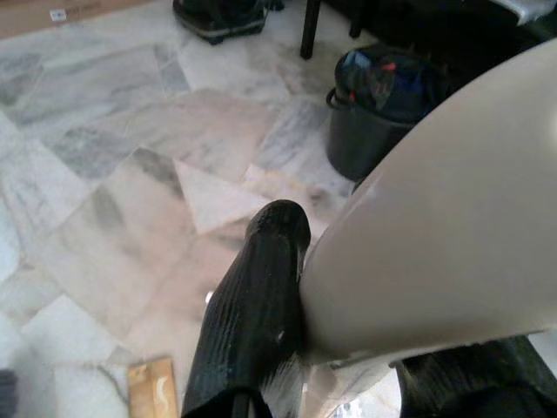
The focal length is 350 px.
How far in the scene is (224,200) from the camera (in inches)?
35.84

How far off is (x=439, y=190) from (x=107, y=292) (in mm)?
835

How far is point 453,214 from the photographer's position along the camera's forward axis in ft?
0.201

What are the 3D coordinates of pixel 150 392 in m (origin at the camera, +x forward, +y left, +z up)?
(0.663, 0.242, -0.355)

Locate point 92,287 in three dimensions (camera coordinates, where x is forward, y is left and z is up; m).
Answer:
(0.770, 0.409, -0.183)

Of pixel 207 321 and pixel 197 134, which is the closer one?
pixel 207 321

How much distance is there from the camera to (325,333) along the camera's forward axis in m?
0.064

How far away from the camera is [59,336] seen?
2.332 feet

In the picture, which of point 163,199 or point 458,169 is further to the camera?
point 163,199

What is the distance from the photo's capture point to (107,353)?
0.699 meters

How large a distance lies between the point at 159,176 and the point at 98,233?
0.208 meters

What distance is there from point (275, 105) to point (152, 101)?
1.248 feet

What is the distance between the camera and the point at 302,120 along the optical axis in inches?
42.94

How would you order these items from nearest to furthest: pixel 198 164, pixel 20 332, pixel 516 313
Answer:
1. pixel 516 313
2. pixel 20 332
3. pixel 198 164

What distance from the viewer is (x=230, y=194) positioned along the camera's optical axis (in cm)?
92.1

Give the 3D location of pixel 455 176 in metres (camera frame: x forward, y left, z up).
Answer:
(0.061, -0.031, 0.005)

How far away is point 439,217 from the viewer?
0.063 m

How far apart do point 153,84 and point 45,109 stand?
12.52 inches

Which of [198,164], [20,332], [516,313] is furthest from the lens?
[198,164]

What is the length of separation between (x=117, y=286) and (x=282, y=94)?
0.753 m

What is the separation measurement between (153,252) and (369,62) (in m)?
0.684

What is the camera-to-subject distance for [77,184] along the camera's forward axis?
908mm
